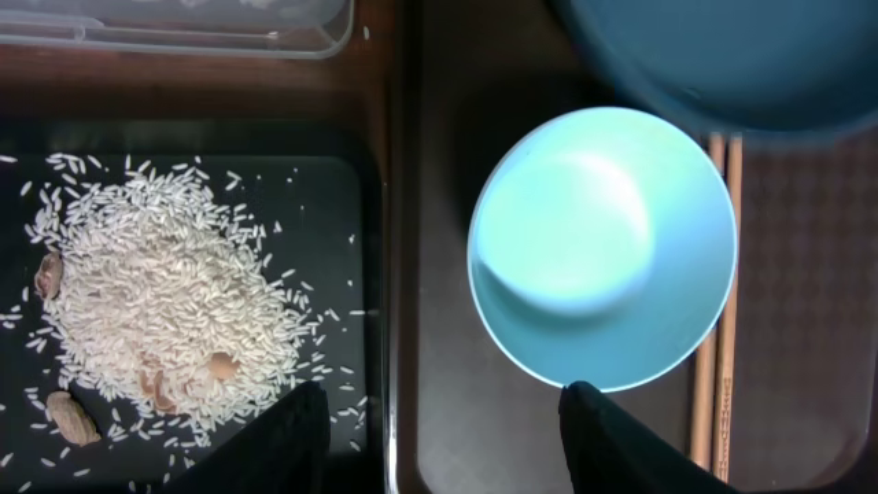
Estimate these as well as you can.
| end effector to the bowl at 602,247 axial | 137 millimeters |
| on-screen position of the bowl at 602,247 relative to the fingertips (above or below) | above |
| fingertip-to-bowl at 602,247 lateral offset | 83 millimeters right |
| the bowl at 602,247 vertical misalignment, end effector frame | 29 millimeters down |
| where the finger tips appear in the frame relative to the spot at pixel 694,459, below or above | above |
